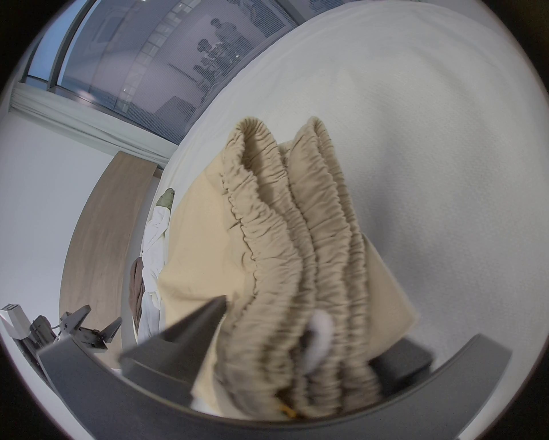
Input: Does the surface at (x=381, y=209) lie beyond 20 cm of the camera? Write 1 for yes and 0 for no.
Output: 0
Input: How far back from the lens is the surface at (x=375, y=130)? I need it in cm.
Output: 7 cm.
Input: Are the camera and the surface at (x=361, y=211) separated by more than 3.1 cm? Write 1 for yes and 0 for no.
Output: 1
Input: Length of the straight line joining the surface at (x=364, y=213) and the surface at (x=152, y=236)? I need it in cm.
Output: Best guess: 46 cm.
